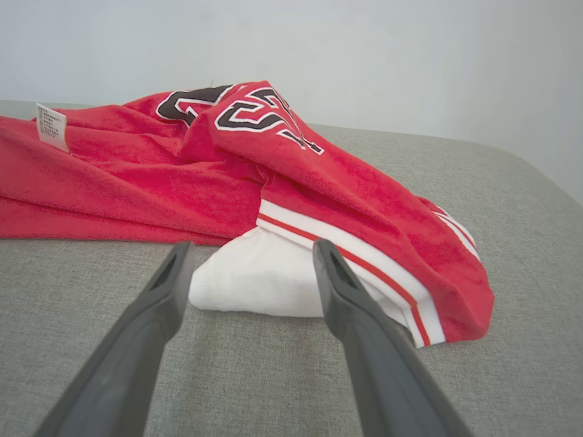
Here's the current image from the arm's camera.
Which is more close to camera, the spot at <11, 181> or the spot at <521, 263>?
the spot at <11, 181>

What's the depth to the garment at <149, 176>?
about 20.5 cm

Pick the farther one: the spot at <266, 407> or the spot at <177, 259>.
the spot at <266, 407>

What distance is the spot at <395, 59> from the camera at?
about 55.7 cm

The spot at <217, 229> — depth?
about 19.8 cm

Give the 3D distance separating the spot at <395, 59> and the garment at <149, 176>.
about 51.6 cm

